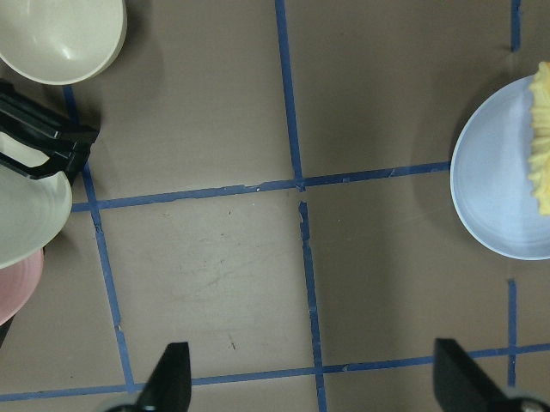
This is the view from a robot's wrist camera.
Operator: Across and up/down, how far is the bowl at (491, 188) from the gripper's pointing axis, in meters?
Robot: right 0.227m / up 0.046m
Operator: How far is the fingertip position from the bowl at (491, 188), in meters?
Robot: approx 0.378m
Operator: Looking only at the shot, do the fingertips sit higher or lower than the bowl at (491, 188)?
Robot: lower
